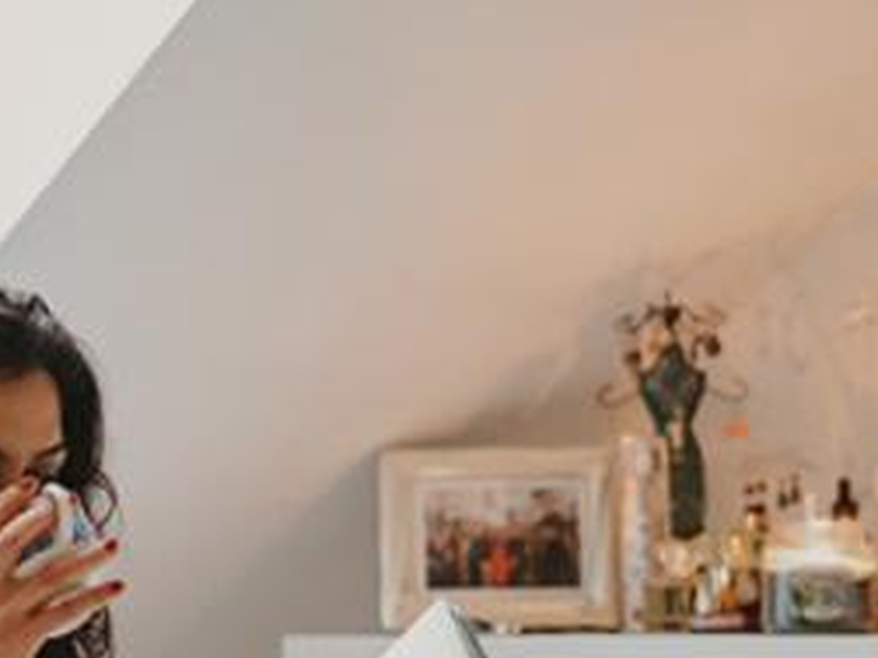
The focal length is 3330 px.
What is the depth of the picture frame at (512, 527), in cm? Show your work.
Edges: (378, 537), (616, 537)
Real span ≈ 26.8 cm
Span in pixels = 616 − 378 = 238 px
Depth = focal length × real span ÷ span in pixels = 3330 × 26.8 ÷ 238 = 375.0 cm
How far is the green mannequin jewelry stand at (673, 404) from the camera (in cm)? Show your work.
Edges: (707, 312), (671, 540)
Real span ≈ 25.9 cm
Span in pixels = √((707 − 671)² + (540 − 312)²) = 231 px
Depth = focal length × real span ÷ span in pixels = 3330 × 25.9 ÷ 231 = 373.4 cm
